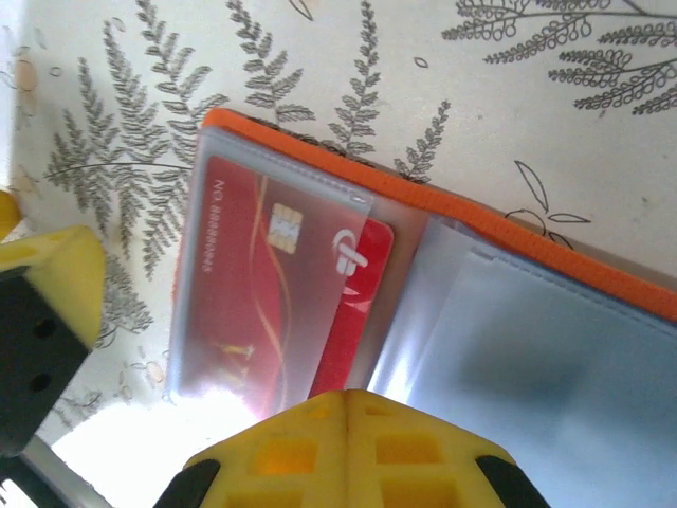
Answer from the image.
The distance between the lens and the spot at pixel (307, 151) is 103 mm.
The distance from the camera to the open card holder seen at (476, 209) is 88 mm.
Of the spot at pixel (474, 269) and the spot at pixel (148, 319), the one with the larger depth is the spot at pixel (148, 319).
The picture puts the spot at pixel (442, 33) at a depth of 84 mm.
The open card holder seen at (476, 209) and the spot at pixel (307, 151) sit about 43 mm from each other.
Looking through the camera, the spot at pixel (581, 395) is about 83 mm away.
Looking through the camera, the spot at pixel (600, 184) is about 78 mm away.
The distance from the camera to the spot at pixel (306, 49) comes out to 98 mm.
